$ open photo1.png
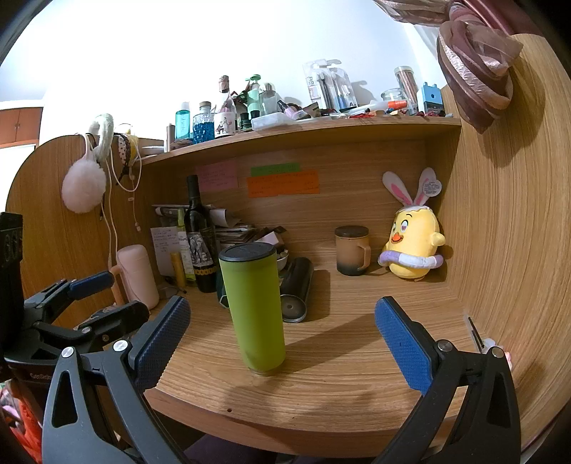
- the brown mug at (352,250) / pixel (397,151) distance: 11.8 inches
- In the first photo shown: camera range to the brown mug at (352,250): 20.4 inches
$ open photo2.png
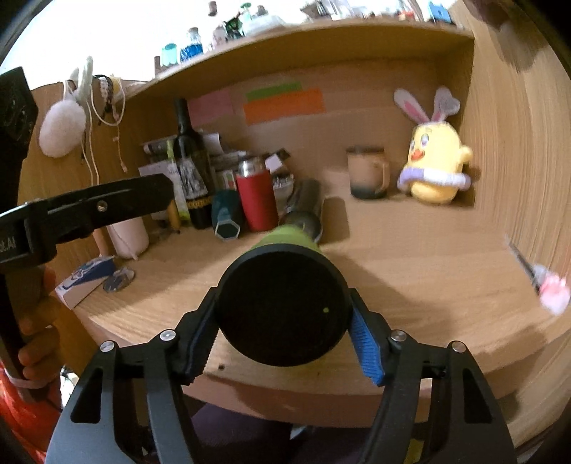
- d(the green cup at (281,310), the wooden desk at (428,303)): 6.5 inches
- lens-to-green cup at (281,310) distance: 3.9 inches
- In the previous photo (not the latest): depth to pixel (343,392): 8.6 inches
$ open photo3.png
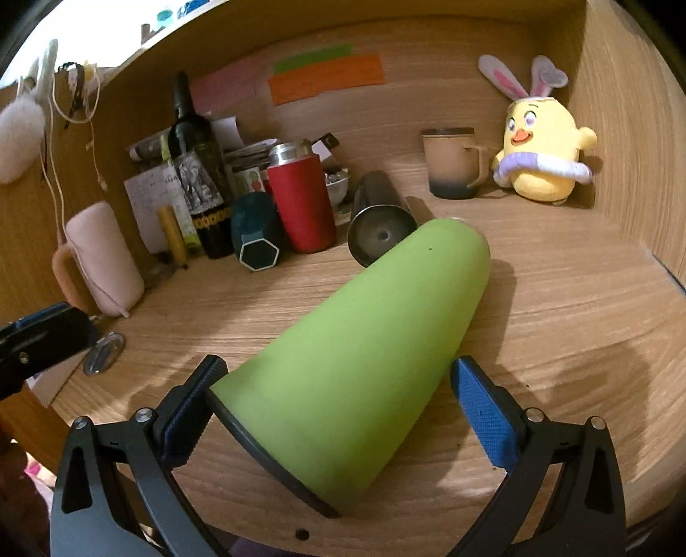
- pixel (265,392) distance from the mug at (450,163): 15.4 inches
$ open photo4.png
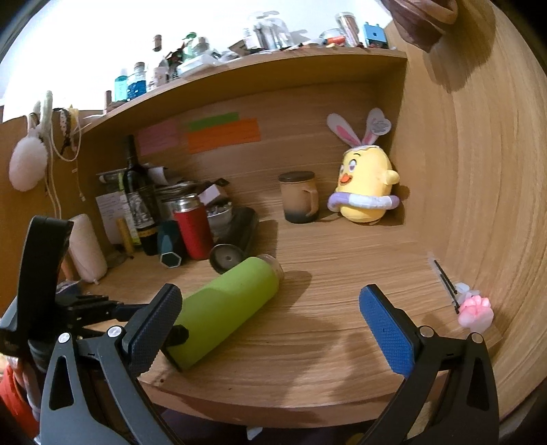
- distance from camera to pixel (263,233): 19.3 inches
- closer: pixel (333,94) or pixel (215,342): pixel (215,342)
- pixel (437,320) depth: 6.8 inches
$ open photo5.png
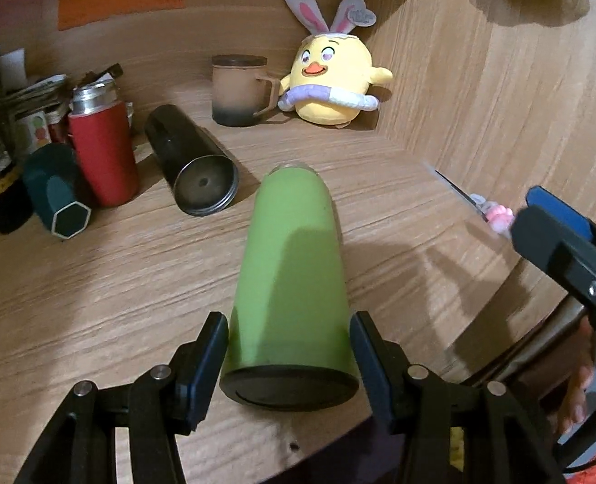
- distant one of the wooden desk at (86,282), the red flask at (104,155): the red flask
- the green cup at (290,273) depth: 5.2 inches
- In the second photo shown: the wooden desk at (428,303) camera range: 6.8 inches
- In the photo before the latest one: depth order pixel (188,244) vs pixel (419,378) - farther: pixel (188,244)
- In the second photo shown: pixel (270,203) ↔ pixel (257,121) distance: 11.1 inches
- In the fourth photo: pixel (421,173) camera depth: 12.1 inches
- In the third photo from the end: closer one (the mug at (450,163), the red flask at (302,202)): the red flask
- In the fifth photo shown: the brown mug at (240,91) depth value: 14.8 inches
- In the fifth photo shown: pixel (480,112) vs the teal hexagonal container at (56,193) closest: the teal hexagonal container at (56,193)
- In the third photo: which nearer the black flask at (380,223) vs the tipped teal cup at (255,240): the black flask
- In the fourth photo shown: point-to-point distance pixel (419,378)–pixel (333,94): 22.7 inches
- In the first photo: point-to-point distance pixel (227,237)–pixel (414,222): 18.1 inches
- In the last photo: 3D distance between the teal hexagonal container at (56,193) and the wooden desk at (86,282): 3.5 inches
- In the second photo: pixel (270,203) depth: 15.1 inches
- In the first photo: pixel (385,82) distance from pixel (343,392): 28.7 inches
